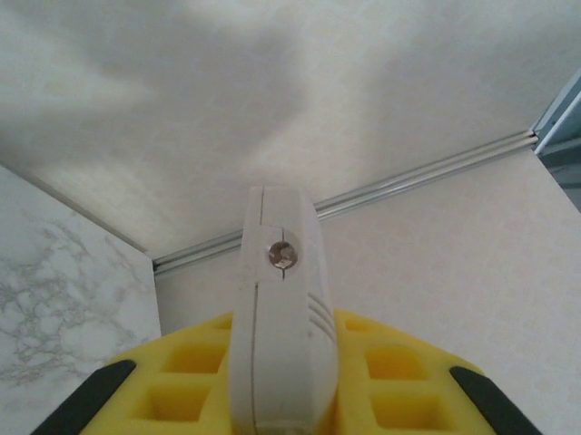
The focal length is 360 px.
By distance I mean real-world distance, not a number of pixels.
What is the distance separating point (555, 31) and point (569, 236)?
43.6 cm

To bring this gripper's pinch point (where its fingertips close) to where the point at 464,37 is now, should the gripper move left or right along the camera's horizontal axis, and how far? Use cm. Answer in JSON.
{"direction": "right", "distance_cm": 25.5}

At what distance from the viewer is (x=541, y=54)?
1.976 feet

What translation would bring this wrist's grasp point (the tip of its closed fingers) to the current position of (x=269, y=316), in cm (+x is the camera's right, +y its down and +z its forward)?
(-0.4, -1.3, -3.7)

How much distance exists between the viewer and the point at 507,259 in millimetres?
761

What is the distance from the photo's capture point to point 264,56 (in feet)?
1.477

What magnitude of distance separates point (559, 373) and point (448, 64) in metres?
0.601

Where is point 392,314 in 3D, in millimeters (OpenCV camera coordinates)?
(218, 207, 748)

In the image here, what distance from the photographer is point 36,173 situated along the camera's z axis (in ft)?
1.689

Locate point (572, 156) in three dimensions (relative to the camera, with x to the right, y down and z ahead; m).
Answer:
(2.192, -0.463, 2.723)

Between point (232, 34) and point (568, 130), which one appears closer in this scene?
point (232, 34)

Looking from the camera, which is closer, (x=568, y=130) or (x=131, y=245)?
(x=131, y=245)

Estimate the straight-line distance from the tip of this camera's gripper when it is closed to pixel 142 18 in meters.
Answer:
0.396

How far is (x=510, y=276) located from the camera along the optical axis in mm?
744

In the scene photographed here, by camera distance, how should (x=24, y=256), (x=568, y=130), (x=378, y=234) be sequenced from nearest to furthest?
(x=24, y=256) < (x=378, y=234) < (x=568, y=130)

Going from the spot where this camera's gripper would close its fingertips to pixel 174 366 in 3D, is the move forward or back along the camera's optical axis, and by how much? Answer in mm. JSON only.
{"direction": "back", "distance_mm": 30}

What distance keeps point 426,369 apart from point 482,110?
2.530 ft

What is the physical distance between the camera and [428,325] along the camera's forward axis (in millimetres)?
727

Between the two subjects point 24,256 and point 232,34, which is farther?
point 24,256

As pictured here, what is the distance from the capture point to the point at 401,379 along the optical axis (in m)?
0.064

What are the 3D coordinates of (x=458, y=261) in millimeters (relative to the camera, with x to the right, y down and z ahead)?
(371, 100, 774)

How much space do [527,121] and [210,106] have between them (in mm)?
725

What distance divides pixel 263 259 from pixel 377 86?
1.804ft

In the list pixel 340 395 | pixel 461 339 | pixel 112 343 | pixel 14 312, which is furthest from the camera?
pixel 461 339

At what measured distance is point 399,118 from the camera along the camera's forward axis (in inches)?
25.33

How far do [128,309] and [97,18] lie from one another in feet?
1.560

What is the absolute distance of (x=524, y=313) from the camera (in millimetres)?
711
